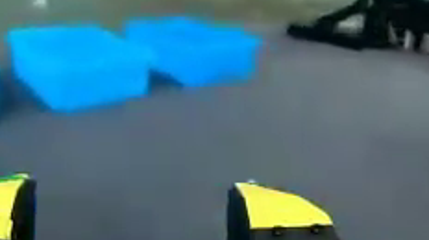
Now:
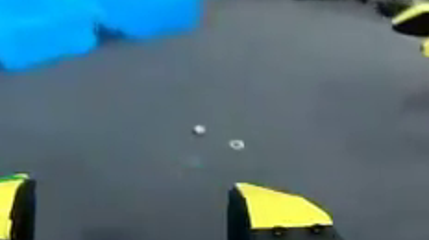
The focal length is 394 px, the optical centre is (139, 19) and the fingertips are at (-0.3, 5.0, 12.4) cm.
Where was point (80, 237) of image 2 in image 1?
out of view
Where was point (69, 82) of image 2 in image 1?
[117, 126]
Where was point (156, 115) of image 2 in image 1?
[203, 165]
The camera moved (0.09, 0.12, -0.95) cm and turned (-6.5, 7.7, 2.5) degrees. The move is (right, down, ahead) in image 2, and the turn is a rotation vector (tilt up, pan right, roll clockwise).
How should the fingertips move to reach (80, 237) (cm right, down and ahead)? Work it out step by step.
Same point in image 1: out of view, so can't triangulate
Depth ≈ 17.6 cm
Right of the camera ≈ -3.0 cm
Down from the camera ≈ 11.1 cm
Offset = (right, down, depth) - fingertips = (-3.0, 11.1, 17.6) - (-0.3, 5.0, 12.4) = (-2.7, 6.1, 5.2) cm
If I closed now, would that point be between the fingertips? no
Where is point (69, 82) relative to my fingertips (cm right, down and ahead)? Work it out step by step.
Same point in image 1: (117, 126)
Lens distortion: small
With the camera's turn undone = (117, 126) rotated by (6.5, -7.7, -2.5) degrees = (68, 82)
Parallax in x = 68 - 69 = -1 px, too small to triangulate
Depth ≈ 35.8 cm
Right of the camera ≈ -6.5 cm
Down from the camera ≈ 5.8 cm
Offset = (right, down, depth) - fingertips = (-6.5, 5.8, 35.8) - (-0.3, 5.0, 12.4) = (-6.2, 0.8, 23.4) cm
If I closed now, would that point be between the fingertips? no
